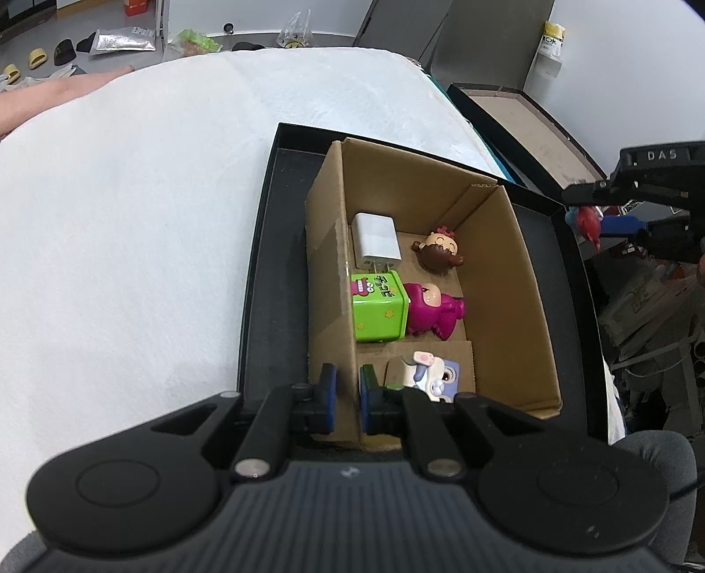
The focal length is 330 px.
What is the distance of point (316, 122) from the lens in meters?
0.358

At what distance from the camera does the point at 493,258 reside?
0.263 m

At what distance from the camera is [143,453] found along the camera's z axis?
2.17 inches

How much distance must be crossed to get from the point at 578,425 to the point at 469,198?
0.312m

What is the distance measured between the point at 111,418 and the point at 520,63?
1.104 m

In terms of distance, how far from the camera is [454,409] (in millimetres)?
90

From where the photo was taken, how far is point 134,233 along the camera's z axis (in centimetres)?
24.0

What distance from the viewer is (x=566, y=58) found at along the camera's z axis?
59.7cm

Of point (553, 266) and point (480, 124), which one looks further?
point (480, 124)

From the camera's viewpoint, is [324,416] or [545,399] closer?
[324,416]

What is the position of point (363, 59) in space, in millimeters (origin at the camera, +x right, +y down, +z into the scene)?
(25, -400, 455)

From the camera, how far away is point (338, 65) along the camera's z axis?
428mm

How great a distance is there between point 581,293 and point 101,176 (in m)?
0.599

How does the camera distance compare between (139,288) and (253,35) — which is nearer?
(139,288)

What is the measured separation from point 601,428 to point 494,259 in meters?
0.281

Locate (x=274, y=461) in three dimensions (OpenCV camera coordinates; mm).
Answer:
(-15, 35, 60)

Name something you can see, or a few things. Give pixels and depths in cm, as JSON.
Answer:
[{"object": "white charger", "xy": [376, 239], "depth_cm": 27.6}, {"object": "green cube toy", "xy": [378, 306], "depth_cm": 21.8}, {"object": "black tray", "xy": [273, 247], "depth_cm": 27.7}, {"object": "cardboard box", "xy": [507, 273], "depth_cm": 24.7}]

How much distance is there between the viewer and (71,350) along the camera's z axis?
188 mm
